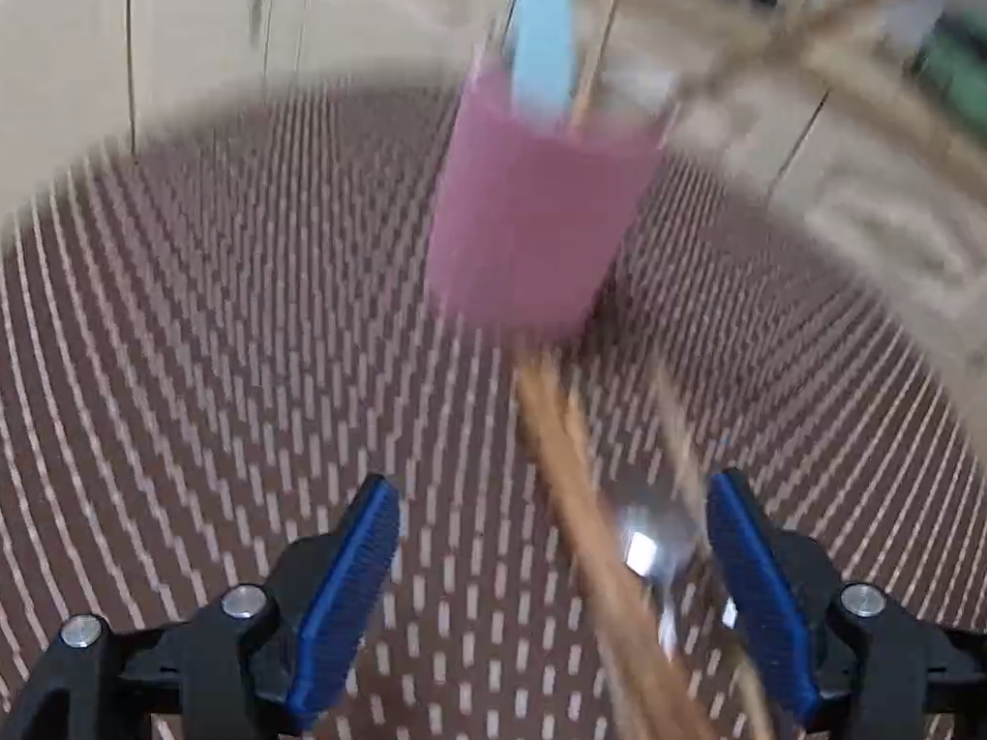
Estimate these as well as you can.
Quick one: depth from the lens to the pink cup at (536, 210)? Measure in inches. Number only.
8.4
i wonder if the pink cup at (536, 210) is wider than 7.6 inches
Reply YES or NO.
NO
